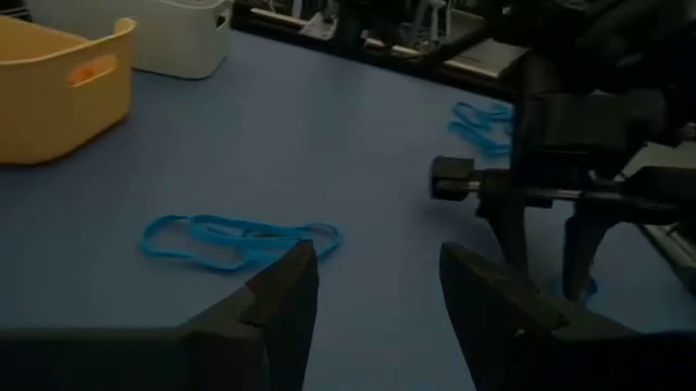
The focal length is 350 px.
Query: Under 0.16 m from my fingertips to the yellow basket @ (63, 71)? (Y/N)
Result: N.
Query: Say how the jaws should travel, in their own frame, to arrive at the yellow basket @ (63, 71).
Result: 0.196 m left, 0.056 m up, 0.142 m forward.
